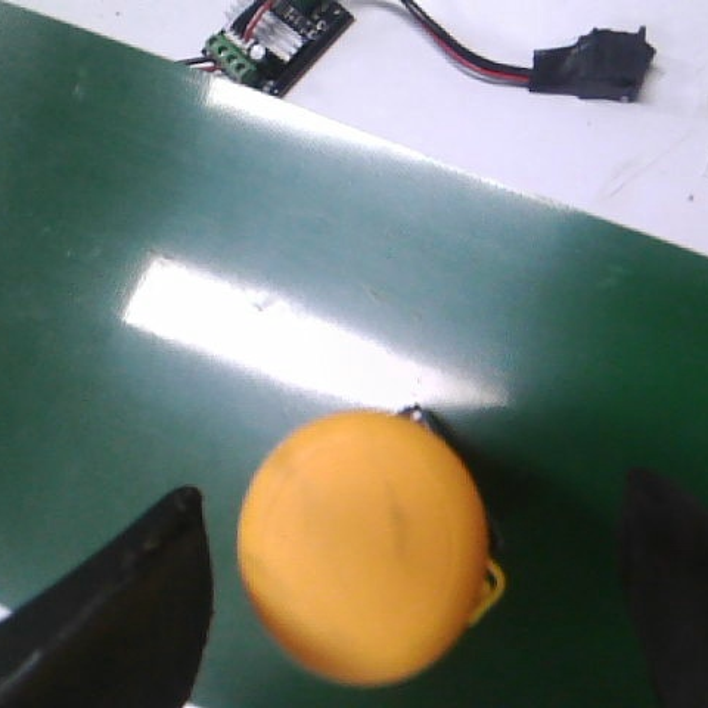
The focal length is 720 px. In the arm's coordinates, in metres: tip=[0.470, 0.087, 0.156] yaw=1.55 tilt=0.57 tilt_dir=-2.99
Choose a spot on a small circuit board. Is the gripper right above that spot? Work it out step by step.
Small circuit board: pixel (270, 43)
Where the gripper would land: (423, 536)
Error right in the image ~ -0.065 m
Error up in the image ~ 0.169 m
Image right, in the arm's axes = (cos(yaw), sin(yaw)) = (cos(1.55), sin(1.55)) = (0.021, 1.000)
Image up, in the arm's axes = (-sin(yaw), cos(yaw)) = (-1.000, 0.021)
Move = error right * image right + error up * image up = -0.065 * (0.021, 1.000) + 0.169 * (-1.000, 0.021) = (-0.170, -0.061) m
Goal = tip + move = (0.470, 0.087) + (-0.170, -0.061) = (0.300, 0.026) m
Distance to move = sqrt((-0.170)**2 + (-0.061)**2) = 0.181 m
Lined up (within 0.02 m)? 0.181 >= 0.02, so no
